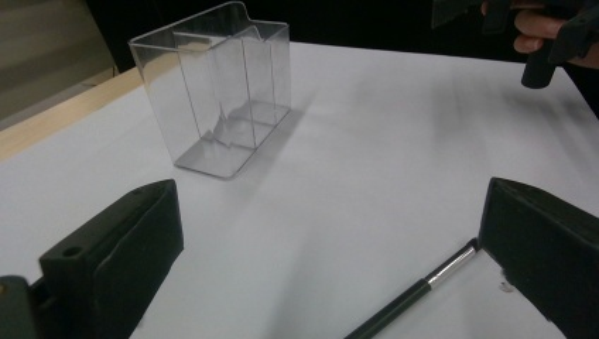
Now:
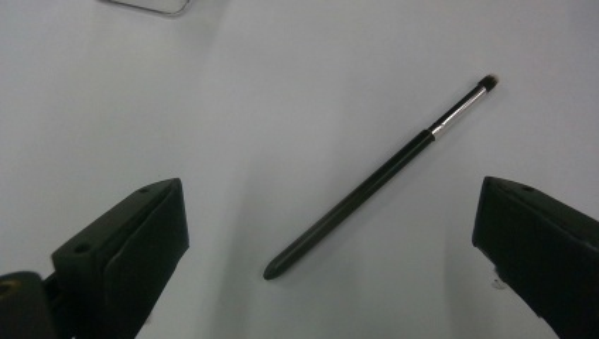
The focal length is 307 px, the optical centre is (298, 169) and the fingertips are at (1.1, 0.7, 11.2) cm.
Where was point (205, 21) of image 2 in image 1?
[248, 185]
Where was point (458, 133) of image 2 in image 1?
[455, 286]
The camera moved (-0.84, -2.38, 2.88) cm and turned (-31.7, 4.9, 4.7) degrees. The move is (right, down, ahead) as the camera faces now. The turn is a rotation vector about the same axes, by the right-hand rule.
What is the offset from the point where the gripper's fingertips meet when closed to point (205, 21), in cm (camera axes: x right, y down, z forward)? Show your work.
Match in image 1: (248, 185)
Lens distortion: small
Corrected for the turn = (248, 185) rotated by (31.7, -4.9, -4.7) degrees = (205, 6)
Shift in y = 6 - 21 = -15 px
Pixels from centre = 6 - 169 = -163 px
Depth = (focal length * move down - pixels from centre * move ahead) / shift = (307 * (-2.38) - (-163) * 2.88) / (-15) = (-730.66 - (-469.44)) / (-15) = -261.22 / (-15) = 17.4 cm
Right of the camera = (x - centre x) * depth / focal length = (205 - 298) * 17.4 / 307 = -5.3 cm
Down from the camera = (y - centre y) * depth / focal length = (21 - 169) * 17.4 / 307 = -8.4 cm
Offset = (right, down, depth) - fingertips = (-5.3, -8.4, 17.4) - (1.1, 0.7, 11.2) = (-6.4, -9.1, 6.2) cm
Is that point where the fingertips would close? no
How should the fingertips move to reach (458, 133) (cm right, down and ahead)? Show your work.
Match in image 1: (455, 286)
Lens distortion: small
Corrected for the turn = (455, 286) rotated by (31.7, -4.9, -4.7) degrees = (419, 98)
Shift in x = 419 - 458 = -39 px
Pixels from centre = 419 - 298 = 121 px
Depth = (focal length * move right - pixels from centre * move ahead) / shift = (307 * (-0.84) - 121 * 2.88) / (-39) = (-257.88 - 348.48) / (-39) = -606.36 / (-39) = 15.5 cm
Right of the camera = (x - centre x) * depth / focal length = (458 - 298) * 15.5 / 307 = 8.1 cm
Down from the camera = (y - centre y) * depth / focal length = (133 - 169) * 15.5 / 307 = -1.8 cm
Offset = (right, down, depth) - fingertips = (8.1, -1.8, 15.5) - (1.1, 0.7, 11.2) = (7.0, -2.5, 4.3) cm
Is that point where the fingertips would close? no
